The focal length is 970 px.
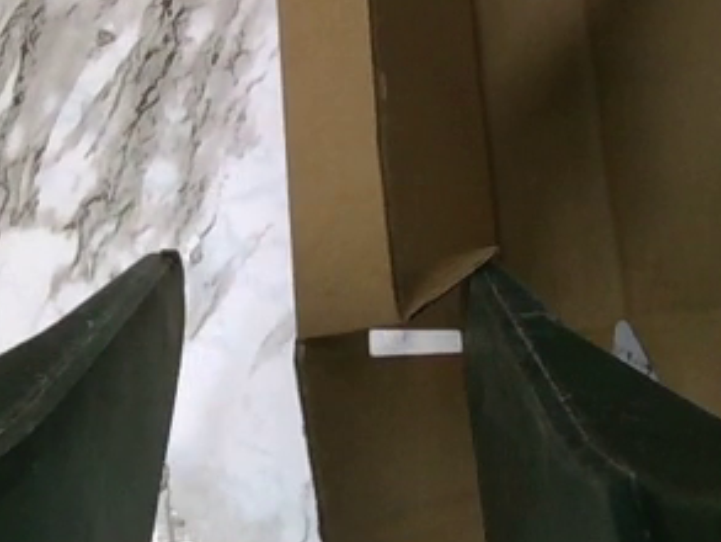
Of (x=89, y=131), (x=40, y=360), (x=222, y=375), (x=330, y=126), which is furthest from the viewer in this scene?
(x=89, y=131)

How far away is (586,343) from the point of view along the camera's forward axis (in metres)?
0.107

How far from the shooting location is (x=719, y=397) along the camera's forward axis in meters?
0.192

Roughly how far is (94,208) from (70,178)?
1.3 centimetres

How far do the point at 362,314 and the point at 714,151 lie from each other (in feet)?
0.337

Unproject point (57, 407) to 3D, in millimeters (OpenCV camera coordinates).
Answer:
(-28, 12, 90)

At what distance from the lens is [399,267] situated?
12.6 cm

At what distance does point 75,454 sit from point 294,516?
140 mm

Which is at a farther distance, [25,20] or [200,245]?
[25,20]

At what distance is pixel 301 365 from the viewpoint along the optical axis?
0.135m

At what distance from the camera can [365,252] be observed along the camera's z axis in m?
0.126

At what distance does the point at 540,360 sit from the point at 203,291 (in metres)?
0.154

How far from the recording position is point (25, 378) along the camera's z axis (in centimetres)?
9.7

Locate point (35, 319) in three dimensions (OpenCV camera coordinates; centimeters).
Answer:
(-8.8, 1.3, 26.4)

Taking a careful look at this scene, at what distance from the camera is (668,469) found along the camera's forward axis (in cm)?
7.2

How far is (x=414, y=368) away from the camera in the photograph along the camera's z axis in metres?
0.157

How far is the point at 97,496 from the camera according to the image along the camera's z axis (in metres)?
0.102

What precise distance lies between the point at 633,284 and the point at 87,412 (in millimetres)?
132

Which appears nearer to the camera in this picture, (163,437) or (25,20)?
(163,437)

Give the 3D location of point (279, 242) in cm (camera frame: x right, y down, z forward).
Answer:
(-2.0, -0.7, 23.6)

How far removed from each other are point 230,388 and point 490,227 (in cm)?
7.7

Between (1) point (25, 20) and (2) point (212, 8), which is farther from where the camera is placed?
(1) point (25, 20)

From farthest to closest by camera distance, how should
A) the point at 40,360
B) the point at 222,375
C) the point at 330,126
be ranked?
the point at 222,375 > the point at 330,126 > the point at 40,360
